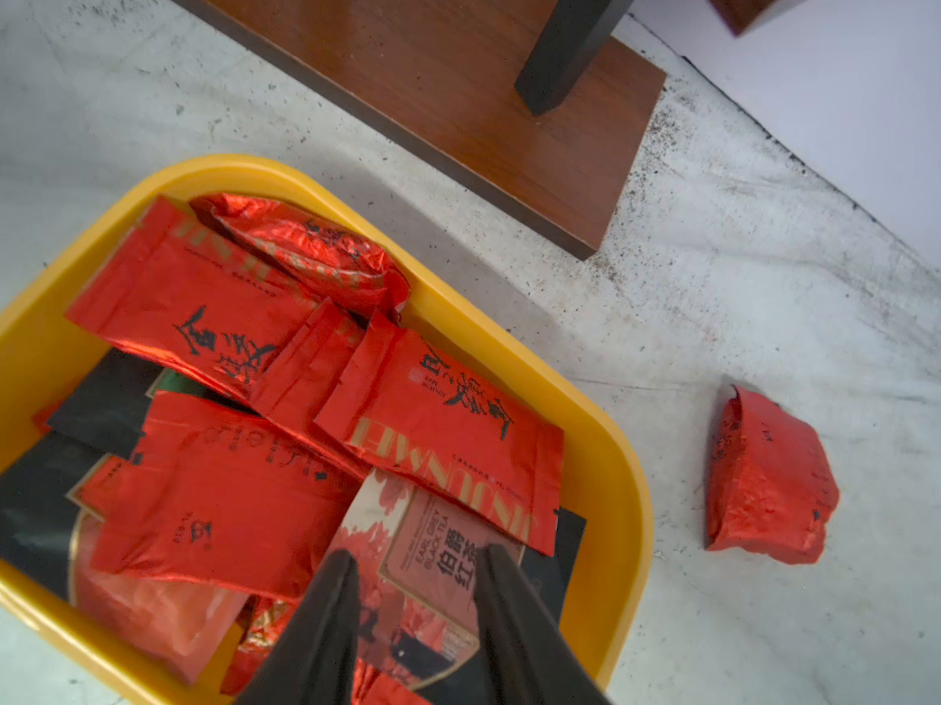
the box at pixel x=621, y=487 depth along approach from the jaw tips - 6.6 centimeters
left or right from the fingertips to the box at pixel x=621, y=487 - right
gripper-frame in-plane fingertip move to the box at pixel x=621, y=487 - 8.8 centimeters right, then 4.1 centimeters down
